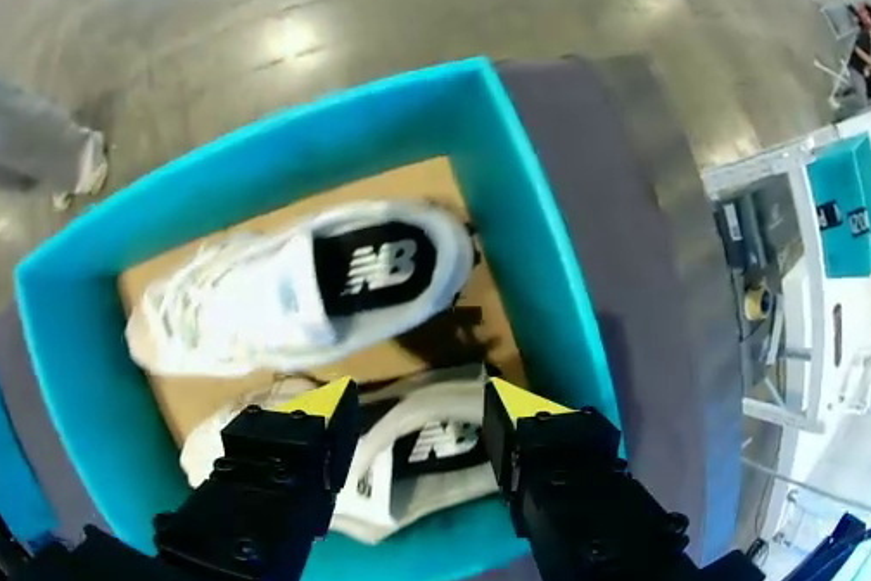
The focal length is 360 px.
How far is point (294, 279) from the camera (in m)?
0.183
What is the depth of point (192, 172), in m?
0.170
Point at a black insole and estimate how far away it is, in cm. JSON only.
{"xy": [377, 267], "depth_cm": 25.2}
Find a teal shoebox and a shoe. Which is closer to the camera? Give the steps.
Teal shoebox: pixel (451, 111), depth ≈ 22.7 cm
Shoe: pixel (305, 296), depth ≈ 18.0 cm
Depths: 18.0 < 22.7
Answer: shoe
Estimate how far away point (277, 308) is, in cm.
18.4
